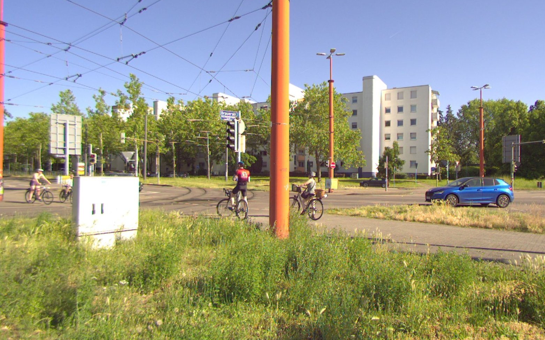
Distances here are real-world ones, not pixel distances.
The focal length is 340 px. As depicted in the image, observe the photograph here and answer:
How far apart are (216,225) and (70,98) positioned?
61301mm

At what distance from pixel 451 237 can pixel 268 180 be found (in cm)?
450

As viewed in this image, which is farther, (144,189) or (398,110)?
(398,110)

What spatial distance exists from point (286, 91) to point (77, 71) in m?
11.0

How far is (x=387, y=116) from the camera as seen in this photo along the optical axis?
2811 inches

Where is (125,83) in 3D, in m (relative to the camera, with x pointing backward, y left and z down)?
(-46.51, 19.17, -10.91)

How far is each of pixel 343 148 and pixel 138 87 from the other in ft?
99.6

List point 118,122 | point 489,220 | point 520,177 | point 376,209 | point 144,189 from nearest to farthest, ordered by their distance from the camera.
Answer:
1. point 489,220
2. point 376,209
3. point 144,189
4. point 118,122
5. point 520,177

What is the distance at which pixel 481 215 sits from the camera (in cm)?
1036

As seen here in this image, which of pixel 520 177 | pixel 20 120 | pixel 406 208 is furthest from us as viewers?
pixel 20 120

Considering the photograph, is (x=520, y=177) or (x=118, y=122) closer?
(x=118, y=122)

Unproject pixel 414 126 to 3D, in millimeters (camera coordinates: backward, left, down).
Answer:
(-68439, -29166, -8541)

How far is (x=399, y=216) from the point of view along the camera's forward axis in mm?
11679

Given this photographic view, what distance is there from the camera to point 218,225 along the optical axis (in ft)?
26.0

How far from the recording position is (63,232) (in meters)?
6.85

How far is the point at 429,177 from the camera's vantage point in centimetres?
5832

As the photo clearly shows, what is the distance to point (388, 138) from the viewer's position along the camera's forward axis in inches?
2799

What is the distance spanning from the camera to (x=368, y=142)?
69273mm

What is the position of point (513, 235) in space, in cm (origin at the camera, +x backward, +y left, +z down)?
(-796, -590, 155)

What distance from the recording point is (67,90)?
58597 mm

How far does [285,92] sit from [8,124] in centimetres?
8626

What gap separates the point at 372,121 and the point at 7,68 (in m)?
60.4

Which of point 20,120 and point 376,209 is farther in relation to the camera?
point 20,120
